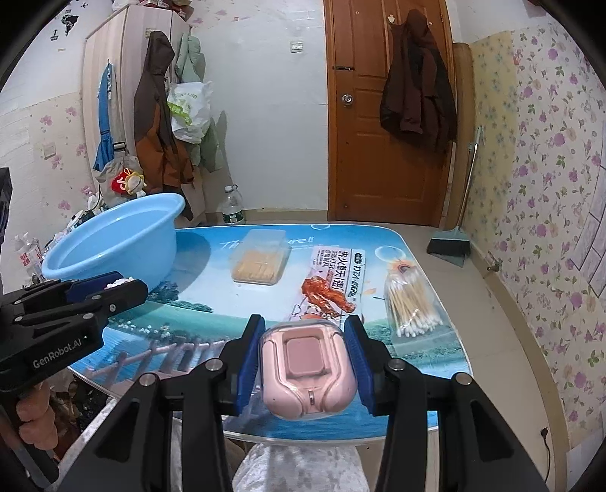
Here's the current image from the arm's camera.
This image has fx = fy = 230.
What's the range from the camera to the spot at (292, 270) (m)? About 0.305 m.
Give me the range from the camera to the spot at (334, 257). I need it in m. Somewhere near 0.311 m.
Let me know the depth of the spot at (322, 185). I need it in m. About 1.596 m.
